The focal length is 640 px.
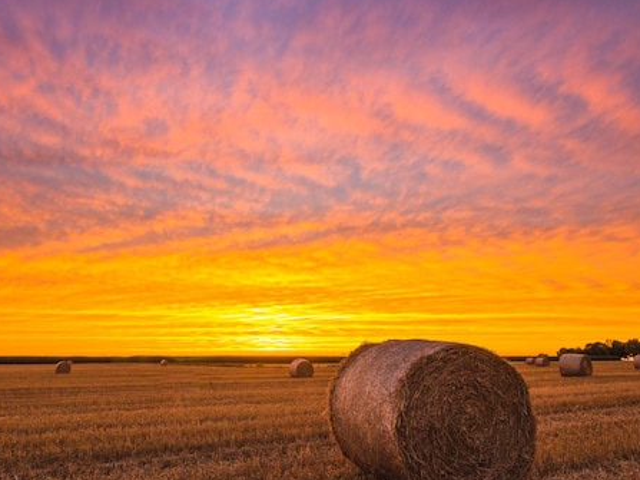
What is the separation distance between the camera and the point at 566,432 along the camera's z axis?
12.1 meters

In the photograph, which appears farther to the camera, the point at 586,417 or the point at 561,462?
the point at 586,417

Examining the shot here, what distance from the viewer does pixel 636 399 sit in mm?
18126

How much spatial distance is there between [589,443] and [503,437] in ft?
9.09

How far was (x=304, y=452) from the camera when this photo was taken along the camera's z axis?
9.79m

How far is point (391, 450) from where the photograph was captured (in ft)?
26.4

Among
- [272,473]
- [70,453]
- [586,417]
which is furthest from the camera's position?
[586,417]

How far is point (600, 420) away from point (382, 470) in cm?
758

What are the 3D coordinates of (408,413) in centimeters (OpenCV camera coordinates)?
(111, 220, 828)

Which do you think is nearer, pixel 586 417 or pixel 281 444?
pixel 281 444

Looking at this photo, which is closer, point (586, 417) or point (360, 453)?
point (360, 453)

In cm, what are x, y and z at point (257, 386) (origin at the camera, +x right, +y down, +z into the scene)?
(-234, 540, 2364)

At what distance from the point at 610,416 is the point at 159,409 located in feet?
33.8

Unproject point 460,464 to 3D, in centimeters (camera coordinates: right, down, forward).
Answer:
(174, 281, 818)

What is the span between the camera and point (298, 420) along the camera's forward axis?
12896 millimetres

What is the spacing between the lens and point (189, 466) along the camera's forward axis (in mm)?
9090

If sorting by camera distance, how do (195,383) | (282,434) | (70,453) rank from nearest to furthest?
(70,453)
(282,434)
(195,383)

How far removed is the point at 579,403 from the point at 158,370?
29887 mm

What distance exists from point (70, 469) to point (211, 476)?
84.2 inches

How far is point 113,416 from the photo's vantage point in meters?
13.8

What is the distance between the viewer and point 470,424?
8.64 metres

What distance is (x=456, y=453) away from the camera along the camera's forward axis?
826cm

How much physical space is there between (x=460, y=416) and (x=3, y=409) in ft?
38.9
